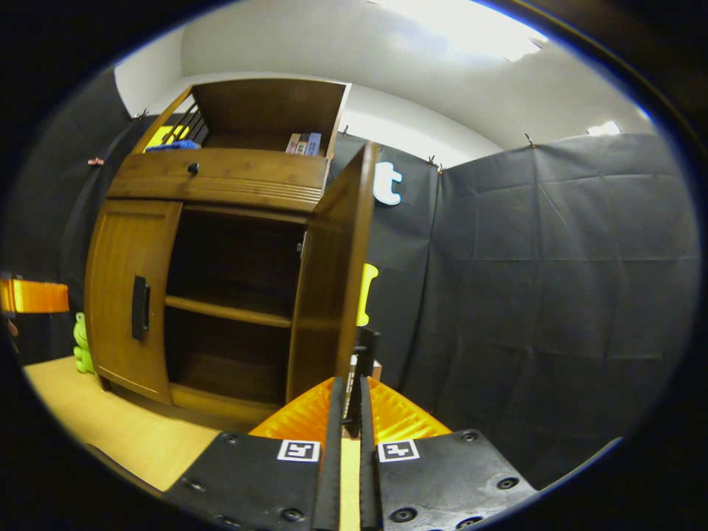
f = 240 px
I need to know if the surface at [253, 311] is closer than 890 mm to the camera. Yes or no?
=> Yes.
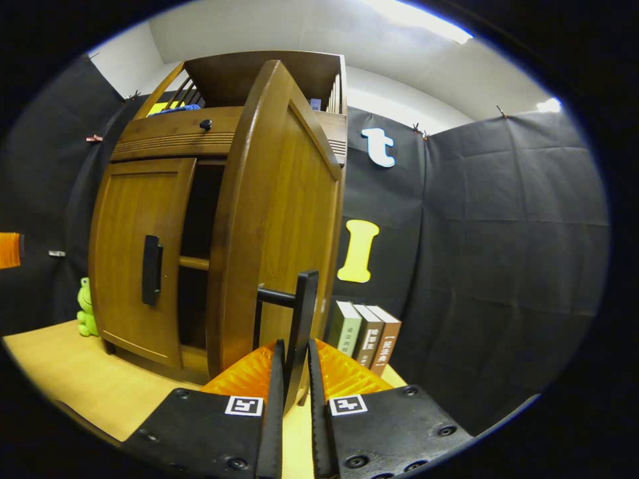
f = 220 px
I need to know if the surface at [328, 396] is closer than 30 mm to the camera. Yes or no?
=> No.
